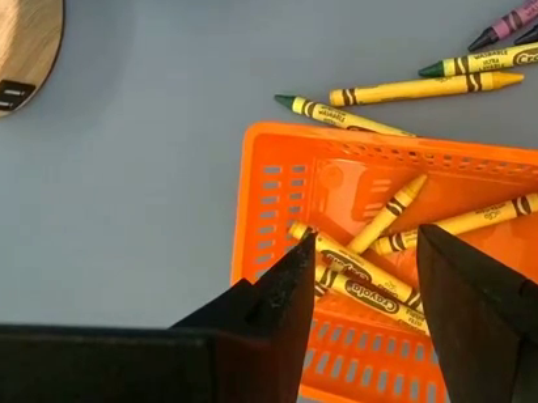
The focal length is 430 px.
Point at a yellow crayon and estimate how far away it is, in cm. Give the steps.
Location: (483, 81)
Edge pixels: (330, 98), (524, 77)
Size in the image = sqrt((524 - 330)^2 + (98 - 77)^2) = 195 px
True size ≈ 9.3 cm
Depth = focal length * true size / size in the image = 430 * 9.3 / 195 = 20.5 cm
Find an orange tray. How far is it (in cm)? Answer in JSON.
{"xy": [322, 174], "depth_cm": 23.0}
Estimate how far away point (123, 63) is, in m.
0.264
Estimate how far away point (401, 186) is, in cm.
21.8
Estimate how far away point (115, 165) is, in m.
0.270
